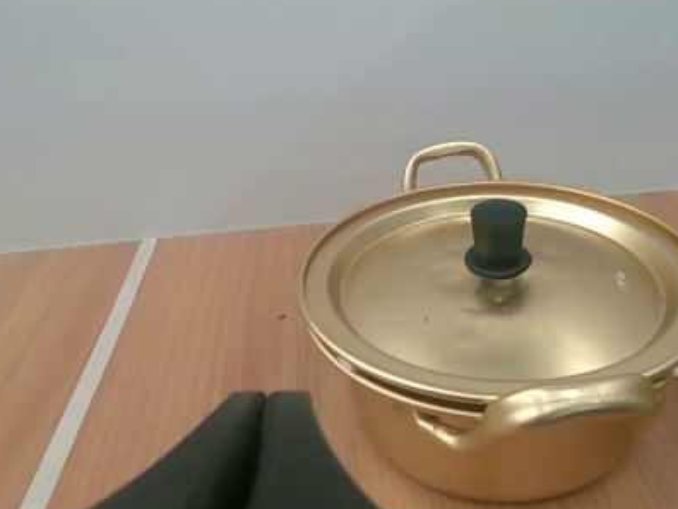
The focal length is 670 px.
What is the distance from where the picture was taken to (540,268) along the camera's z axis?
28.0 cm

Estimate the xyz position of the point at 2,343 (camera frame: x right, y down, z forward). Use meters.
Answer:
(-0.206, 0.055, 0.407)

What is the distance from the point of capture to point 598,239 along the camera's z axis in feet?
1.009

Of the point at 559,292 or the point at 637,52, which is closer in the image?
the point at 559,292

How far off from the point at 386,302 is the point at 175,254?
25.4 centimetres

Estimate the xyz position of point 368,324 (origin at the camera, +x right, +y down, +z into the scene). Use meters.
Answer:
(0.012, 0.028, 0.265)

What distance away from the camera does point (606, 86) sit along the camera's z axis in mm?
453

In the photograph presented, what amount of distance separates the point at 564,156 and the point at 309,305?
28.4cm

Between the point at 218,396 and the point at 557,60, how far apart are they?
1.005 feet

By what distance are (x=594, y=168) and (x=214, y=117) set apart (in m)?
0.275

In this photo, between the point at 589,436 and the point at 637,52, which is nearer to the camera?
the point at 589,436

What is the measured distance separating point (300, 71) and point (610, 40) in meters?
0.205

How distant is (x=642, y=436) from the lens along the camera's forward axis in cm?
29.2

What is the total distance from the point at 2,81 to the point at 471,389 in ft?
1.274

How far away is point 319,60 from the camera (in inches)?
17.41

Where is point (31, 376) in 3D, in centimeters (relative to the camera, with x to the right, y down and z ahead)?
(-17.4, 6.9, 37.6)

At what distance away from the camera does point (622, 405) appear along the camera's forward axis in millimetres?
190

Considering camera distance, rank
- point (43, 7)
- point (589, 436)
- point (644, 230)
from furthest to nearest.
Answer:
point (43, 7), point (644, 230), point (589, 436)

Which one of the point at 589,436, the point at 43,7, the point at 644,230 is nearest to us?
the point at 589,436

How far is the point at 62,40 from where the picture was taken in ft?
1.428

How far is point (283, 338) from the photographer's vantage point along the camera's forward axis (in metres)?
0.384

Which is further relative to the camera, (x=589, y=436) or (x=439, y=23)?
(x=439, y=23)

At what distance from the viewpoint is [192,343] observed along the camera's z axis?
0.389 m
